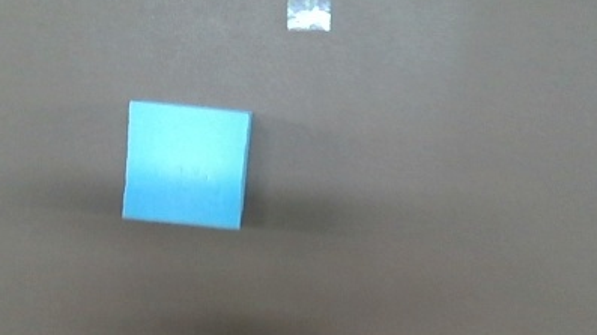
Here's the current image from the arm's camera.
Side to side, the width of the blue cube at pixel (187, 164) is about 2.4 inches.
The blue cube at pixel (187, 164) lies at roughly 11.8 inches from the camera.
